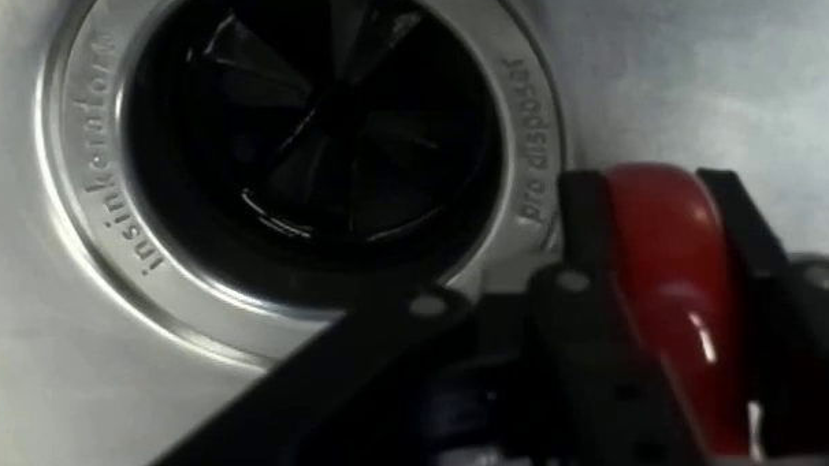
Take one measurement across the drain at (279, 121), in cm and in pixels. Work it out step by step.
Actual size ≈ 11.4 cm
Endpoints: (61, 197), (526, 37)
Apparent size = √((526 − 61)² + (197 − 37)²) = 492 px
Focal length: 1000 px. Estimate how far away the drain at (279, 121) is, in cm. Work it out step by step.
Depth = focal length × actual size / apparent size = 1000 × 11.4 / 492 = 23.2 cm
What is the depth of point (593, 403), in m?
0.10
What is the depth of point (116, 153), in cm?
22.9
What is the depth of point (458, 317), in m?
0.12
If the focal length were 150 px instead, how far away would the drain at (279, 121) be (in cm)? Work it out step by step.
Depth = focal length × actual size / apparent size = 150 × 11.4 / 492 = 3.5 cm
